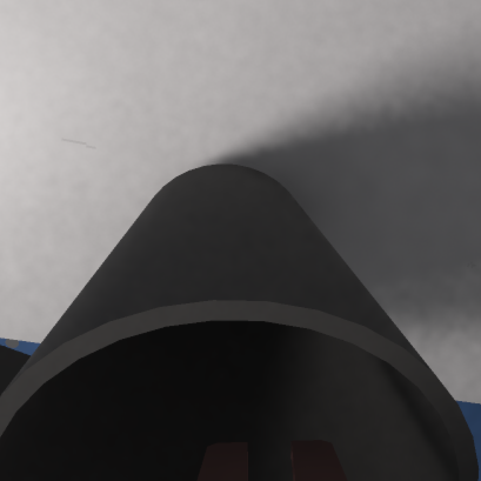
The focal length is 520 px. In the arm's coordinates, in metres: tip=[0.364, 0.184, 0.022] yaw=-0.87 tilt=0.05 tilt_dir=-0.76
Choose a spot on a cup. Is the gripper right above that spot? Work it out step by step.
Cup: pixel (222, 367)
Where the gripper would land: (246, 239)
Error right in the picture ≈ -0.010 m
Error up in the picture ≈ -0.030 m
Picture right, in the arm's axes = (cos(yaw), sin(yaw)) = (cos(-0.87), sin(-0.87)) = (0.645, -0.764)
Picture up, in the arm's axes = (-sin(yaw), cos(yaw)) = (0.764, 0.645)
Move = error right × picture right + error up × picture up = -0.010 × (0.645, -0.764) + (-0.030) × (0.764, 0.645) = (-0.029, -0.012) m
Goal = tip + move = (0.364, 0.184) + (-0.029, -0.012) = (0.335, 0.172) m
Length of the move = √((-0.029)² + (-0.012)²) = 0.031 m
Lined up (within 0.02 m)? 0.031 ≥ 0.02, so no
